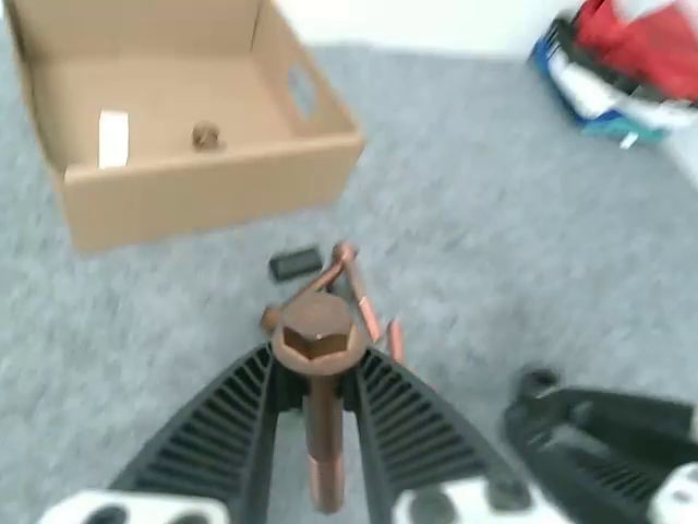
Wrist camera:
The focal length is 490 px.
In this image, which is closer: the copper-coloured bolt at (316, 342) or point (21, 114)? -> the copper-coloured bolt at (316, 342)
what is distance between point (21, 114) and the copper-coloured bolt at (316, 342) -> 34.5 cm
Between point (501, 116) and point (160, 347), which is further from where the shot was taken? -> point (501, 116)
